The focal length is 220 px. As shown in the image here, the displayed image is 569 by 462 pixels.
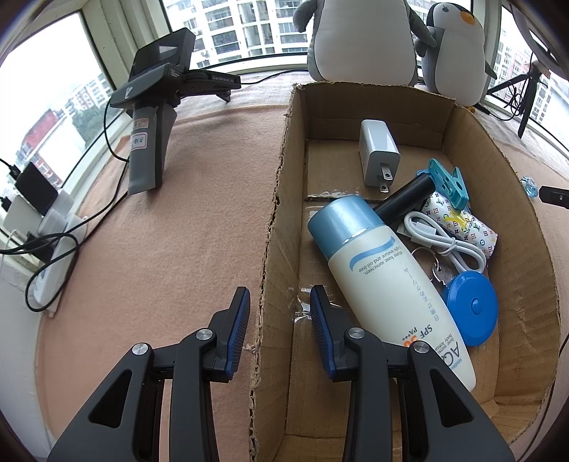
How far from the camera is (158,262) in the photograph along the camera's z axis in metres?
0.16

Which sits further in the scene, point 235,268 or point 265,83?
point 265,83

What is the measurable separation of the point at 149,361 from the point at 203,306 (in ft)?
0.24

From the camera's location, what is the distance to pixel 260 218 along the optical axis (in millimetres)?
164

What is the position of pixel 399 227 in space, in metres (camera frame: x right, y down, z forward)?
(0.081, -0.008, 0.136)

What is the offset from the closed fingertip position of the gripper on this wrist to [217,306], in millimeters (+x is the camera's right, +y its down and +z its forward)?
(-43, 10, 4)

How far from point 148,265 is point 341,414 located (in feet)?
0.58

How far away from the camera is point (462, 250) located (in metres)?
0.11

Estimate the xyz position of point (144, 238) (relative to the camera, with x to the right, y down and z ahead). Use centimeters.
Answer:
(-12.5, -0.1, 17.1)

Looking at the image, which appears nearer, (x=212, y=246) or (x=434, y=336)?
(x=434, y=336)

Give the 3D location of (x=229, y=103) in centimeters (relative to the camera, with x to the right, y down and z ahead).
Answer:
(-7.6, -19.3, 26.4)

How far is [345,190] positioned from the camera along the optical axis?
164 millimetres

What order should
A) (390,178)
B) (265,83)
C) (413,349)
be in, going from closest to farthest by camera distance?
(413,349) → (390,178) → (265,83)

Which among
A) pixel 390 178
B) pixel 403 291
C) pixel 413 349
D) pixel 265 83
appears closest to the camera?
pixel 413 349

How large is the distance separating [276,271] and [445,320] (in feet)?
0.29

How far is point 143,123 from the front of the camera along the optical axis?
16.6cm

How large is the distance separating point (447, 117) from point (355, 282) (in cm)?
19.4

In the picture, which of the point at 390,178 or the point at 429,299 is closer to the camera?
the point at 429,299

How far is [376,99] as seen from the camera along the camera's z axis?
0.15m

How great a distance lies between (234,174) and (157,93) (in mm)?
127

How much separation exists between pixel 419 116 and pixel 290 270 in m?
0.19

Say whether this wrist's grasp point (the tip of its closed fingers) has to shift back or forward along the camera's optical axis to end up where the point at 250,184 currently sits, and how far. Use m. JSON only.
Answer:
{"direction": "forward", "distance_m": 0.052}

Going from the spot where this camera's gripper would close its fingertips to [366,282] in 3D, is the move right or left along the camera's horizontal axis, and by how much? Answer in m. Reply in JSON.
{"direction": "right", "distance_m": 0.041}

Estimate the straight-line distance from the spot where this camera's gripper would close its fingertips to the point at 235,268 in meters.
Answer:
0.04

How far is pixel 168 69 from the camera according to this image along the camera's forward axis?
143 mm

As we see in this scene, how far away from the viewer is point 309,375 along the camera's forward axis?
0.11 m

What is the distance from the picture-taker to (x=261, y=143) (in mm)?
207
